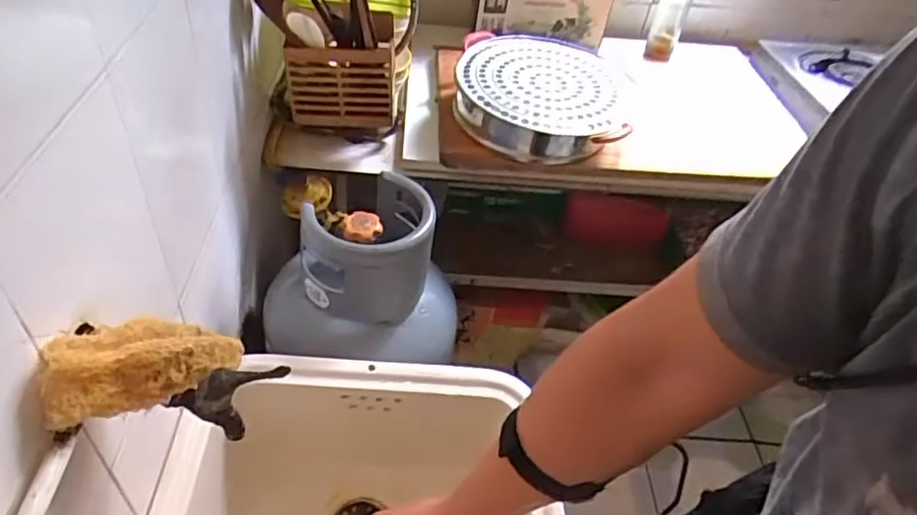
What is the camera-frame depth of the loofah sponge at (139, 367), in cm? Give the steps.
Edge pixels: (37, 389), (239, 339)
Physical size parallel to the image plane ≈ 16.5 cm
Apparent size = √((239 − 37)² + (389 − 339)²) = 208 px
Focal length ≈ 610 px
Depth = focal length × physical size / apparent size = 610 × 16.5 / 208 = 48.4 cm
